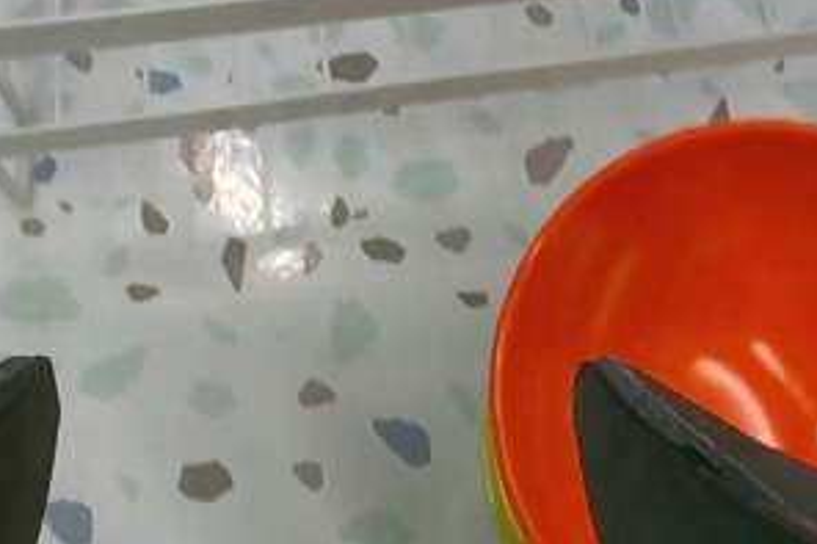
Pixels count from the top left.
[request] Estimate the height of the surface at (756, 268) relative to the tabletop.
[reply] 4.1in
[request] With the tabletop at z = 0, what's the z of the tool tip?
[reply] 7.0in
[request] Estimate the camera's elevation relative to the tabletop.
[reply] 12.8in
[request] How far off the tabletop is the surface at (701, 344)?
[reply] 3.8in
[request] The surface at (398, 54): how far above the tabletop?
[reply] 0.0in
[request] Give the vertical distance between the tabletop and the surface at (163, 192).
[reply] 0.0in
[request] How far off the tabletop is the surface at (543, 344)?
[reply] 4.5in
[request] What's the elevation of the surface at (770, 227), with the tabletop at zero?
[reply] 4.3in
